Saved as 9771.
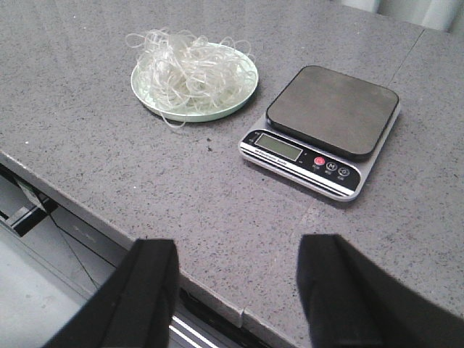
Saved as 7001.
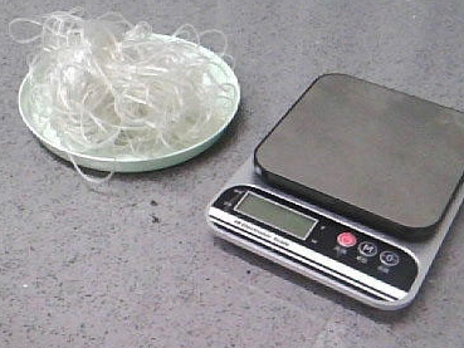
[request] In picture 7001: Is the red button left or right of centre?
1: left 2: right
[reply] 2
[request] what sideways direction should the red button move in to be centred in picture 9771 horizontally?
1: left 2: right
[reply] 1
